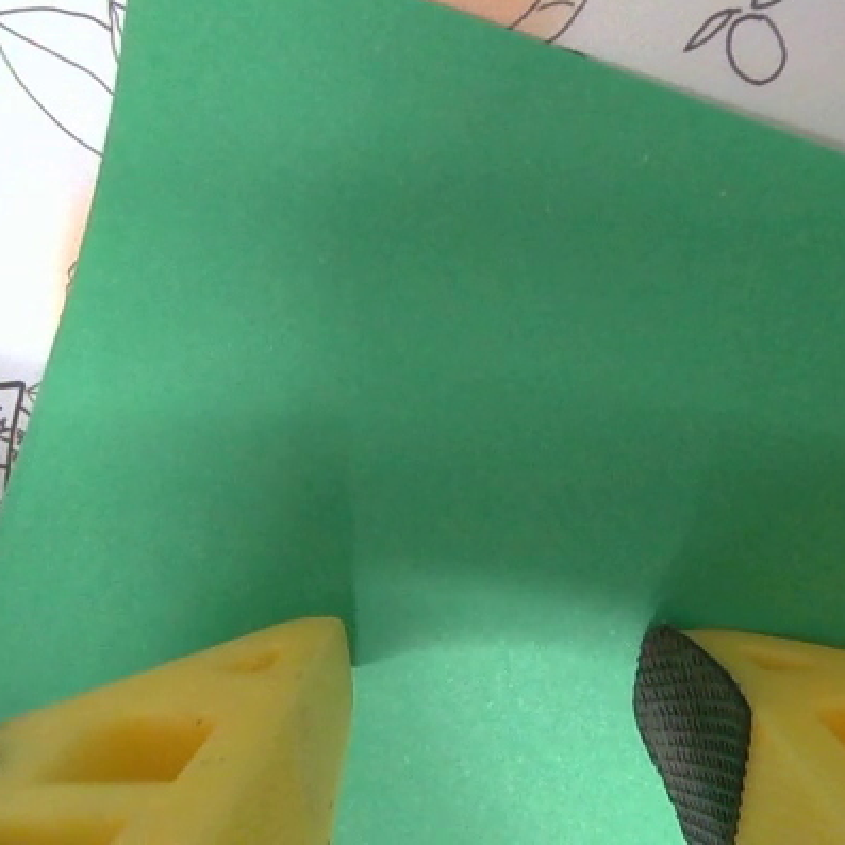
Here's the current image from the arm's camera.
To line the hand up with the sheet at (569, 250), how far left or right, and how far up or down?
right: 0.4 centimetres, then up: 4.6 centimetres
